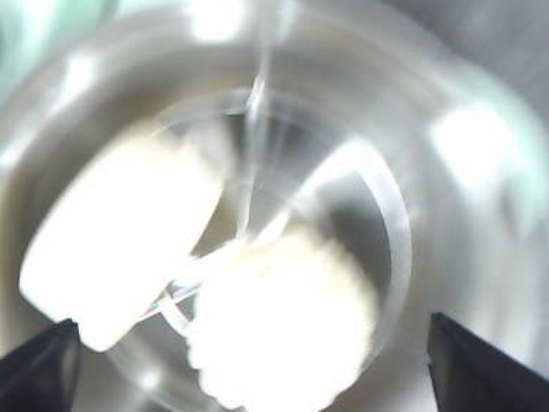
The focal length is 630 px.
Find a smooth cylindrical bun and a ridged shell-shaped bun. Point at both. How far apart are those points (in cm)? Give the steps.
Smooth cylindrical bun: at (123, 232), depth ≈ 17.0 cm
Ridged shell-shaped bun: at (282, 325), depth ≈ 17.8 cm
Difference across the image ≈ 5.1 cm
Depth difference = 17.8 - 17.0 = 0.8 cm
Straight-line distance = √(difference across the image² + depth difference²) = √(5.1² + 0.8²) = 5.2 cm
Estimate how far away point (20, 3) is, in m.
0.21
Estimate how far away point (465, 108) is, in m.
0.15
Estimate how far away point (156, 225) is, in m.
0.17
